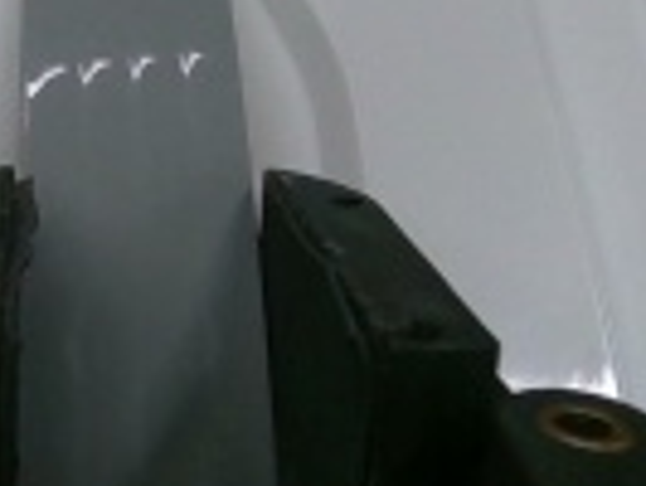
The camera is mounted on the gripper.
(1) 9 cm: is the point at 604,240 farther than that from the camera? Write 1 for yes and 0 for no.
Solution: 1
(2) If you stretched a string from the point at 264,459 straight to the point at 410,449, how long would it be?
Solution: about 1.9 cm
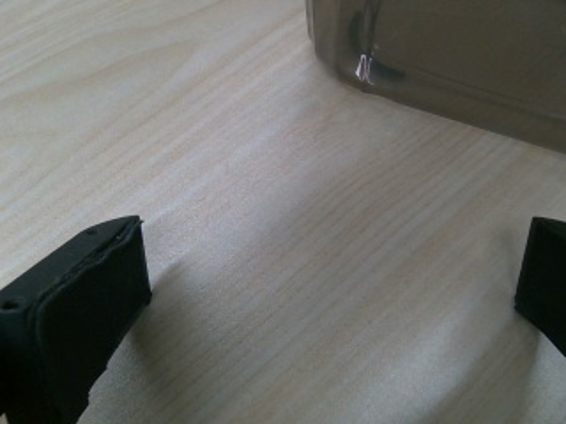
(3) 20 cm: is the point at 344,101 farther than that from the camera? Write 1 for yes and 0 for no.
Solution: 0
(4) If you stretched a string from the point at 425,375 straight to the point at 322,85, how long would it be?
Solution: about 9.4 cm
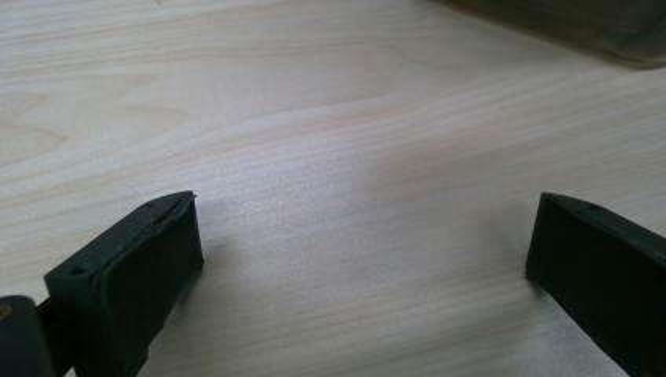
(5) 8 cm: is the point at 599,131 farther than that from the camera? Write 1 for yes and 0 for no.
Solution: 1
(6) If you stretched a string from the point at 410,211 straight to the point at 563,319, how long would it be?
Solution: about 5.1 cm
